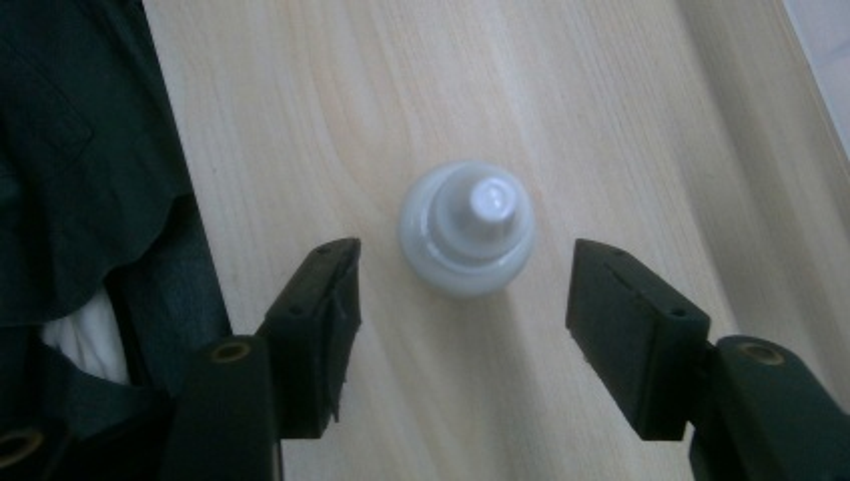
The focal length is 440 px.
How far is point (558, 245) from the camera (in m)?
0.143
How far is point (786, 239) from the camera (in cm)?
14.4
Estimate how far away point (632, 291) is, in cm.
7.7
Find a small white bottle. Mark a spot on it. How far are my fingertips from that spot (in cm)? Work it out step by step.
Where the fingertips would meet: at (458, 265), depth ~ 11.2 cm
Small white bottle: at (468, 213), depth ~ 12.9 cm
Ahead = object depth - fingertip depth = 12.9 - 11.2 = 1.7 cm
Right of the fingertips ~ 0.4 cm
Down from the fingertips ~ -1.4 cm
Distance = sqrt(ahead**2 + right**2 + down**2) = sqrt(1.7**2 + 0.4**2 + (-1.4)**2) = 2.2 cm
